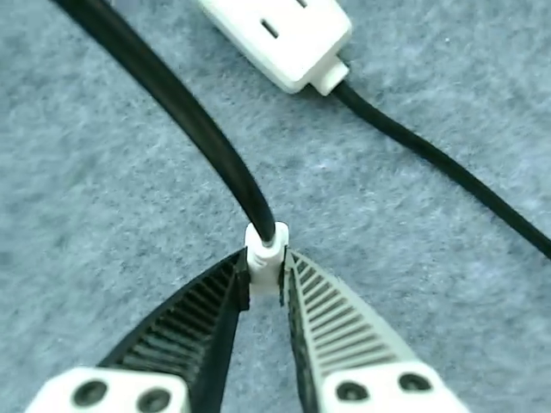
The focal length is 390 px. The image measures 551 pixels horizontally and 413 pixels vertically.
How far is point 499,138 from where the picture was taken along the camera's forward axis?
13.2 cm

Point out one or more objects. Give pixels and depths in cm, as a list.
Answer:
- white outlet socket [277,33]: 11.2 cm
- two-prong plug [264,248]: 12.0 cm

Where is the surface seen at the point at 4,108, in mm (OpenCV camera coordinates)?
(-97, -35, 139)

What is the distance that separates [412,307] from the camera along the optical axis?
0.142 meters

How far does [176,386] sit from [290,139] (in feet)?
0.288

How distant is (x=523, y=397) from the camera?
0.146 metres

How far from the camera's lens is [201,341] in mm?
91

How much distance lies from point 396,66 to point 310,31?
0.035 m

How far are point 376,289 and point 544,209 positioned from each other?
64 millimetres

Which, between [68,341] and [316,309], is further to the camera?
[68,341]

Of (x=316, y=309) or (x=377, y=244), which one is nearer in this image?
(x=316, y=309)

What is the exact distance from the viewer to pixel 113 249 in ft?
0.474

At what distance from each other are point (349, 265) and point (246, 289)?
4.1 centimetres

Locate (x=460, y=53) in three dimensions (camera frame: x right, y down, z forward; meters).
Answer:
(0.061, -0.050, 0.128)

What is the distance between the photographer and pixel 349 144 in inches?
5.29

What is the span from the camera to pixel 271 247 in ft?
0.397

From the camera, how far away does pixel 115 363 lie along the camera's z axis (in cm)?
8.2

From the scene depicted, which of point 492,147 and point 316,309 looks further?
point 492,147
